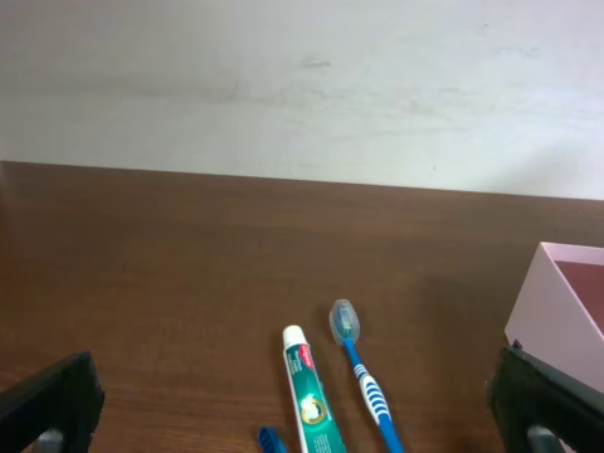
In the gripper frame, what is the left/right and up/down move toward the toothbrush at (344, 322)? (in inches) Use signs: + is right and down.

(1.4, 5.6)

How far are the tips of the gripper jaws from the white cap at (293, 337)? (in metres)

0.220

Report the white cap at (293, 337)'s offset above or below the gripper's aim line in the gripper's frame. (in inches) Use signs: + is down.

5.5

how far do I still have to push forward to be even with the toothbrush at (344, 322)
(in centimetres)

19.1

